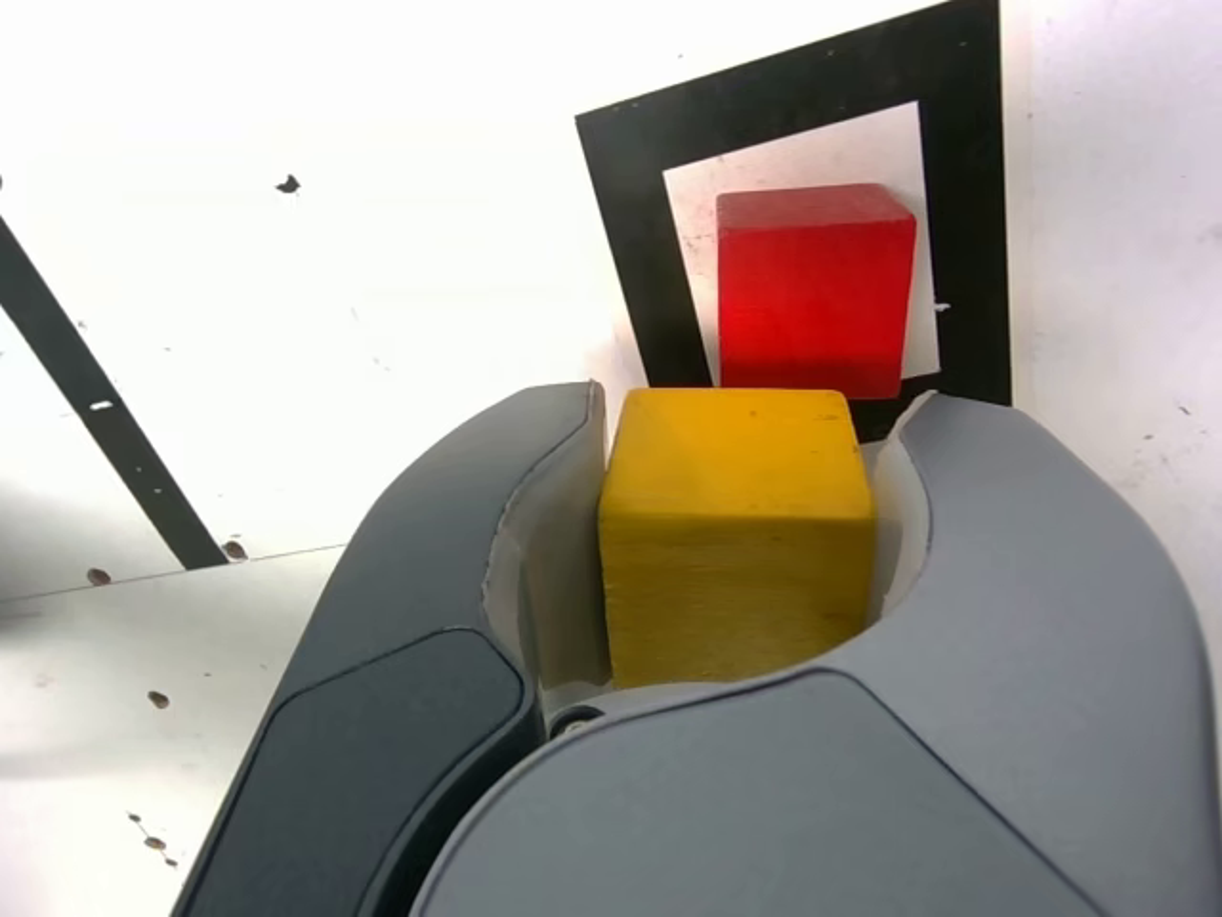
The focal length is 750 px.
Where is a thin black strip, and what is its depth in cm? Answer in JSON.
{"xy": [27, 297], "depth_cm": 22.8}
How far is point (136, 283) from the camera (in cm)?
22.1
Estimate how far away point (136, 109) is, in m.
0.196
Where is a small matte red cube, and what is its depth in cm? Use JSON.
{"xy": [812, 258], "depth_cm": 15.2}
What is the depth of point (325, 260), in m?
0.210
